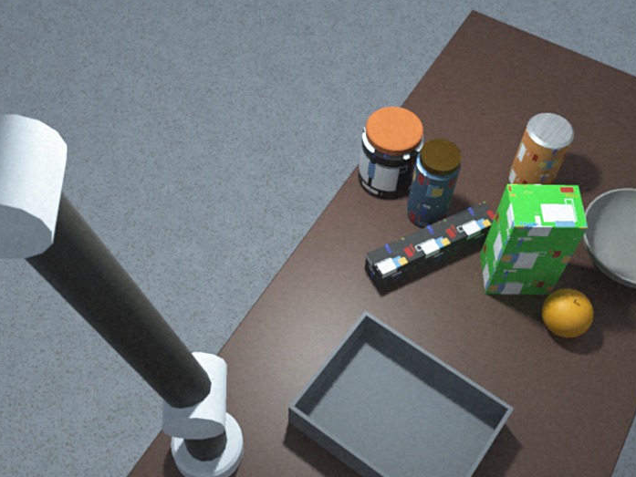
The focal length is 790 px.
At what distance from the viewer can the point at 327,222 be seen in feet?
3.852

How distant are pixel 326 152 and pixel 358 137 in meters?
0.109

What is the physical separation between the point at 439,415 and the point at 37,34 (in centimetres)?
197.8

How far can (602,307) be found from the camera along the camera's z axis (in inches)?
43.72

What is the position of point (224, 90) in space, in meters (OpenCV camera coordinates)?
(-0.280, -0.441, 2.361)

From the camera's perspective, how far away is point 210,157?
7.295 feet

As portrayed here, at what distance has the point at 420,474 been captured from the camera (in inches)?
38.35

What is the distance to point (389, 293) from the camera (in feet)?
3.650

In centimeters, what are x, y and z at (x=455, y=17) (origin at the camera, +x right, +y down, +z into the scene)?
(44.6, -71.4, 256.3)

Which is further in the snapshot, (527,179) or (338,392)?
(527,179)

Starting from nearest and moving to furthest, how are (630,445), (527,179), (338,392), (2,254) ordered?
(2,254) < (338,392) < (527,179) < (630,445)

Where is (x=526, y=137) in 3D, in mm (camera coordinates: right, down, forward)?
(297, -144, 1131)

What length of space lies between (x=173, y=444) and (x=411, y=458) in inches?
11.41

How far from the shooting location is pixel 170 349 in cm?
71.4

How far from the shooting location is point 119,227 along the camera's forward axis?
6.849 ft

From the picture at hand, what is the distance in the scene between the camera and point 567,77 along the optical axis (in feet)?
4.428

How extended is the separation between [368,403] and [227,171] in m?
1.281

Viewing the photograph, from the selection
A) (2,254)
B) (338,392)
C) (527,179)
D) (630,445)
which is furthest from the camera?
(630,445)

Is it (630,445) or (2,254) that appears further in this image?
(630,445)

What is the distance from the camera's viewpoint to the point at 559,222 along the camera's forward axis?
978 mm

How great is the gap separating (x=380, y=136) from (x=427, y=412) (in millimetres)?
381

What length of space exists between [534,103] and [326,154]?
38.80 inches
